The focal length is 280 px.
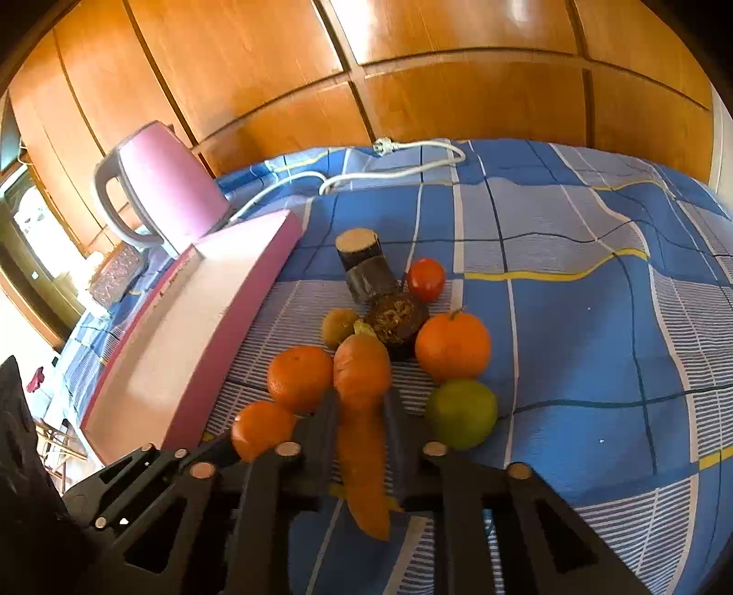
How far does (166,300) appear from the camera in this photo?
0.975 ft

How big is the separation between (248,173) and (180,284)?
292 mm

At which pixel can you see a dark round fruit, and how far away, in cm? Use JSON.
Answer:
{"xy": [397, 320], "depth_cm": 15.7}

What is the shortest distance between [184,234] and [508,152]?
1.621ft

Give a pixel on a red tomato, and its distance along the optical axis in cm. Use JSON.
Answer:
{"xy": [425, 278], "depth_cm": 17.4}

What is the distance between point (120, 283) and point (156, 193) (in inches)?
10.65

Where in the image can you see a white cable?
(389, 175)

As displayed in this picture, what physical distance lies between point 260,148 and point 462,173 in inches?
15.50

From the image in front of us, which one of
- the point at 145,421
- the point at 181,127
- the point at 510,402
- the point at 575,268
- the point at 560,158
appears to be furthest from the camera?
the point at 181,127

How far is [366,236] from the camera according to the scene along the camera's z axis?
0.217 meters

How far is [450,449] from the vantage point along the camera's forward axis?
75mm

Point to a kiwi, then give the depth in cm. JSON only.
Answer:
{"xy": [339, 326], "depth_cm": 16.8}

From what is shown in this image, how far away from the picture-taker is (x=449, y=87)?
0.304 meters

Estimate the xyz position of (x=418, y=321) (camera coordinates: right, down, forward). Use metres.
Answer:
(0.032, 0.002, 0.154)

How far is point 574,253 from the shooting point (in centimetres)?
17.0

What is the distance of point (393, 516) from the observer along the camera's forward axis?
10.4cm

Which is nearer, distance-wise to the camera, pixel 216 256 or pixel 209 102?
pixel 216 256

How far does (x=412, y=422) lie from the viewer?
9.2 cm

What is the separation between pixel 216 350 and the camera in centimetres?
17.8

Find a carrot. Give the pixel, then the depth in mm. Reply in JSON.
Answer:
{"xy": [361, 412], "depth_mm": 115}

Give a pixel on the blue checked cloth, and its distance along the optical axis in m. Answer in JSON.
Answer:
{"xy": [595, 320], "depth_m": 0.130}

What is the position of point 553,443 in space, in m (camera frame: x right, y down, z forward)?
(0.089, 0.057, 0.099)

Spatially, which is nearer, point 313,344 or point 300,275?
point 313,344
